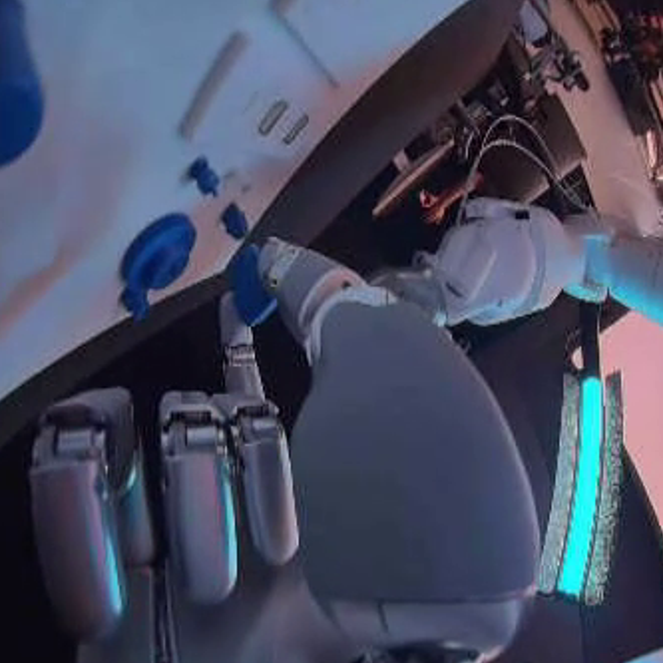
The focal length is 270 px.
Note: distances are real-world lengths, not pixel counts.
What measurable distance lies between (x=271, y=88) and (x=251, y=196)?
122 mm

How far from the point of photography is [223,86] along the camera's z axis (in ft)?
0.34

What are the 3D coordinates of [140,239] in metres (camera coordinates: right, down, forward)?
(-0.123, -0.052, 0.146)

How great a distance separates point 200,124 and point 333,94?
0.388 feet

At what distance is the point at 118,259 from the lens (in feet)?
0.47

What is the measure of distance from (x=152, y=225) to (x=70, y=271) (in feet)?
0.19

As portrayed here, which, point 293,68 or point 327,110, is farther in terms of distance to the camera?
point 327,110

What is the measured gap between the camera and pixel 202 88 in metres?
0.10

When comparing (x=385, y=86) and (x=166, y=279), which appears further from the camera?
(x=385, y=86)

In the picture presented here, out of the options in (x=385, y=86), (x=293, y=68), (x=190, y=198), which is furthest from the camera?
(x=385, y=86)

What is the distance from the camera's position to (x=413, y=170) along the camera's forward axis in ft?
4.67

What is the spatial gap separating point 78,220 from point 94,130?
4.4cm

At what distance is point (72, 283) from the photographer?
0.376ft

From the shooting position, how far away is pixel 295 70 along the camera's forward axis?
5.21 inches

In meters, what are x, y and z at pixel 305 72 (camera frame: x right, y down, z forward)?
(-0.012, -0.129, 0.140)

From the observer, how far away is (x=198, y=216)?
0.20 metres

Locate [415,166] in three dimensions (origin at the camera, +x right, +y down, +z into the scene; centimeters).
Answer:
(48.2, -75.3, 141.1)

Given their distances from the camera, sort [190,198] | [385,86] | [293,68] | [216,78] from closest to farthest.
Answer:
[216,78] < [293,68] < [190,198] < [385,86]

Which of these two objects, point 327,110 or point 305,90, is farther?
point 327,110

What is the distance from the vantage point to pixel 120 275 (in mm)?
158

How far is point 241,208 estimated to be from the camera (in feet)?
0.81

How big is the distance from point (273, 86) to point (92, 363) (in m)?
0.28
